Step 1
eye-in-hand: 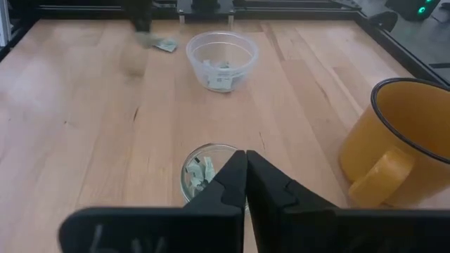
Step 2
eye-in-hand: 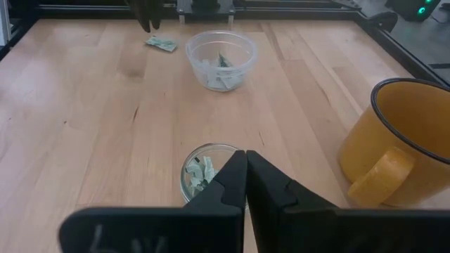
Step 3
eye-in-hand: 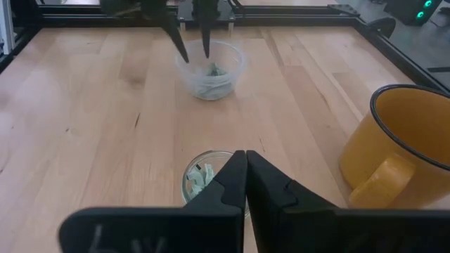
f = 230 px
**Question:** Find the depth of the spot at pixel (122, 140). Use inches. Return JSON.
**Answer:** {"result_in": 11.2}

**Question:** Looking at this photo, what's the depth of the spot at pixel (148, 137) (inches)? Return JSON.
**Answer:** {"result_in": 11.4}

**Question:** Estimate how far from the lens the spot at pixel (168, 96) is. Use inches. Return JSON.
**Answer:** {"result_in": 13.5}

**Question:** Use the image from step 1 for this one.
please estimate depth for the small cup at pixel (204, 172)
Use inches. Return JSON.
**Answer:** {"result_in": 8.0}

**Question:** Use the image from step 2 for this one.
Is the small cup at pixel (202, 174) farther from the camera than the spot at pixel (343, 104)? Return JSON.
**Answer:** {"result": false}

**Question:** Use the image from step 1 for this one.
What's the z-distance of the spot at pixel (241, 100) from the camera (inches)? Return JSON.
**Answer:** {"result_in": 13.2}

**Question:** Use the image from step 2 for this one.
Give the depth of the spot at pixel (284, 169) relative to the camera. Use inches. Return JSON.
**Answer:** {"result_in": 10.4}

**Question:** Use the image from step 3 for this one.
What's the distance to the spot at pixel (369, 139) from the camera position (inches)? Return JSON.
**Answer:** {"result_in": 8.6}

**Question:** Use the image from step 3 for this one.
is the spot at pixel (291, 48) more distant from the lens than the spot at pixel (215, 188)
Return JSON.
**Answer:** {"result": true}

